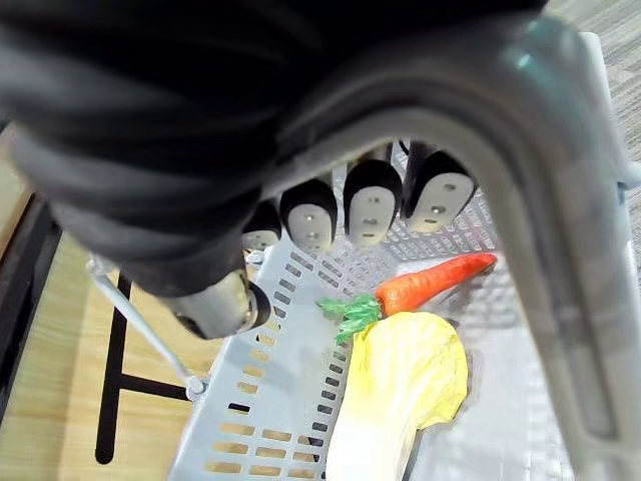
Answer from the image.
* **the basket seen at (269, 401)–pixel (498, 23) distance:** 27 cm
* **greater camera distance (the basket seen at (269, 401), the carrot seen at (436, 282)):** the carrot
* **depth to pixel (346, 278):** 32 cm
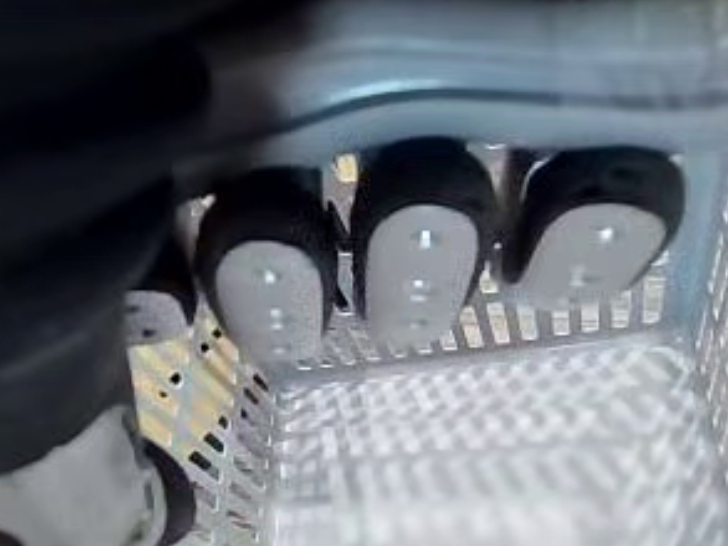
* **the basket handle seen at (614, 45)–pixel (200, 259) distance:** 5 cm
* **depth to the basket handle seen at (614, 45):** 7 cm
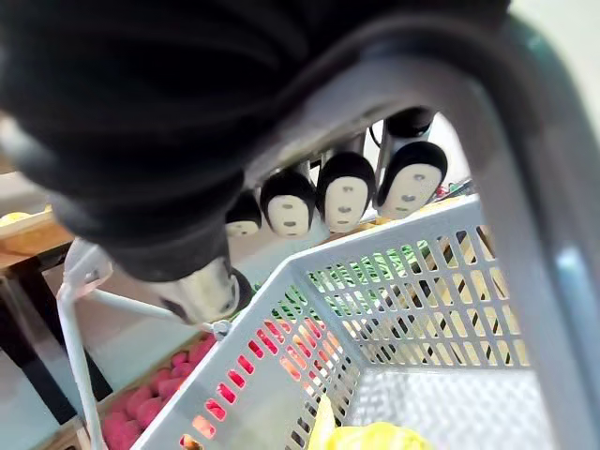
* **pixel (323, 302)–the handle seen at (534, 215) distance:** 29 cm
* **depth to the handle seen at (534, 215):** 4 cm
